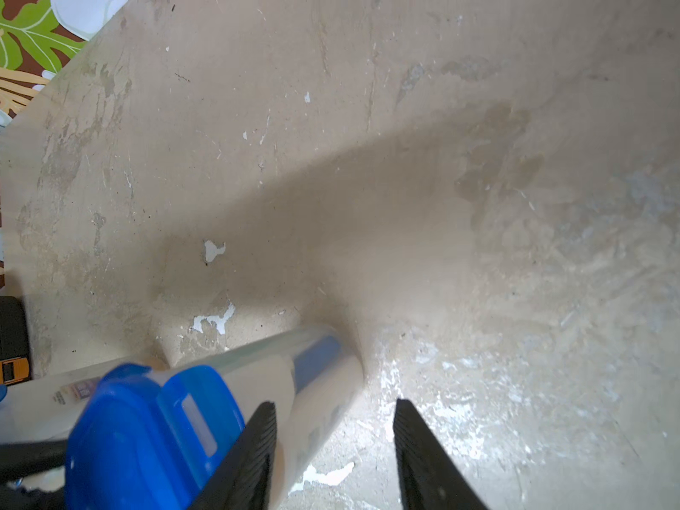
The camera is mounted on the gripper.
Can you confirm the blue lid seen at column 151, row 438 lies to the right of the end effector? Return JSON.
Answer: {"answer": false}
